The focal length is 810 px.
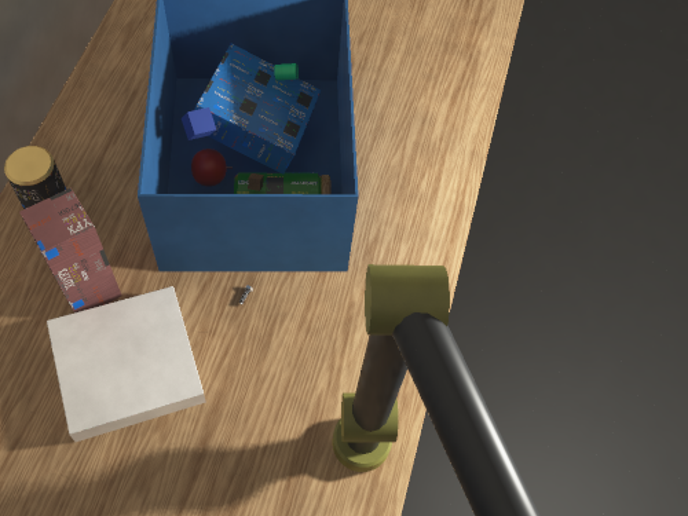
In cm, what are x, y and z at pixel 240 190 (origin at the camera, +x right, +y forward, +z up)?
(-16.4, 128.1, 10.6)

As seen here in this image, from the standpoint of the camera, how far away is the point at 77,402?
1.138 m

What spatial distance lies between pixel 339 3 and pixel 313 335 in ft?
1.782

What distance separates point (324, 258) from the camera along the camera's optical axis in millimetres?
1267

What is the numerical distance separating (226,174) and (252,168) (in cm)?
4.6

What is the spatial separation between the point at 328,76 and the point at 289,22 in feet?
0.491

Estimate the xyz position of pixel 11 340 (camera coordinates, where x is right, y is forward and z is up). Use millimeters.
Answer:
(-500, 1217, -124)

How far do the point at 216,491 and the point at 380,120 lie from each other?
2.318 ft

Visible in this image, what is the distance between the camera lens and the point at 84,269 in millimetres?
1144

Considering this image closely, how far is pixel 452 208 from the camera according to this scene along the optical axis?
1382 millimetres

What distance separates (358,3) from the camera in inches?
62.94

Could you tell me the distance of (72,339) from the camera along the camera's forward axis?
1182 mm

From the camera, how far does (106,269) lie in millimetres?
1177

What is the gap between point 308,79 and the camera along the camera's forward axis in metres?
1.491

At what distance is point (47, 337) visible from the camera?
122.3cm

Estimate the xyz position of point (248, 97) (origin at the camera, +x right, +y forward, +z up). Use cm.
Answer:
(-15.3, 129.4, 25.6)
